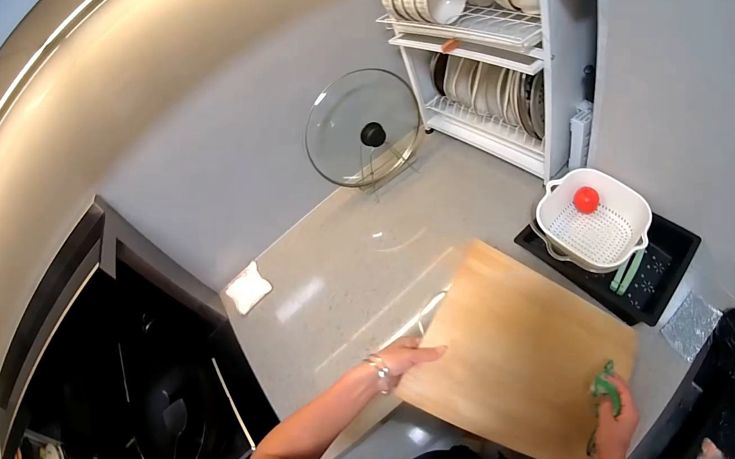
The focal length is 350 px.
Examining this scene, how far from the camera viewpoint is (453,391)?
1.484ft

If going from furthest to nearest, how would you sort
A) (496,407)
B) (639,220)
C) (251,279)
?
(251,279)
(639,220)
(496,407)

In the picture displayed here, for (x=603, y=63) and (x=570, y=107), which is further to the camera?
(x=570, y=107)

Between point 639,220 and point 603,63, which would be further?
point 639,220

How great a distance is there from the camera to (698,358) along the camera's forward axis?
1.348 feet

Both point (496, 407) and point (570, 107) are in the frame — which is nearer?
point (496, 407)

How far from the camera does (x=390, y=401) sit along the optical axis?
0.608 m

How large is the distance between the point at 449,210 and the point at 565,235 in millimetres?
292

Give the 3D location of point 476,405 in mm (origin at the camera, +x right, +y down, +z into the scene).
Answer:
(152, 257, 442)

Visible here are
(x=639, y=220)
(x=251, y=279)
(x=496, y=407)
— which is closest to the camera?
(x=496, y=407)

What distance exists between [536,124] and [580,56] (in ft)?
0.645

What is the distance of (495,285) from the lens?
0.510m

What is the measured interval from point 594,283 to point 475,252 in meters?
0.292

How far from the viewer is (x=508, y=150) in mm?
844

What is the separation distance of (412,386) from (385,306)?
30.4 cm

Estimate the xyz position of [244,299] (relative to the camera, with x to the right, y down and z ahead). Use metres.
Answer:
(-0.338, 0.183, 0.890)

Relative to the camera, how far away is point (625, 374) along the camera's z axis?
18.19 inches

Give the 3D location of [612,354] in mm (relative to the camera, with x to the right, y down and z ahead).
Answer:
(428, 221, 474)

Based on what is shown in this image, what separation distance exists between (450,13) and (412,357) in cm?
67.5

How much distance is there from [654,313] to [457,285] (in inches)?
15.13

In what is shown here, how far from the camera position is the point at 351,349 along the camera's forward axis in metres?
0.721

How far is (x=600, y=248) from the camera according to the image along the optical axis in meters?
0.621

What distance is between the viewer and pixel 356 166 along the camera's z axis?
1.055 m
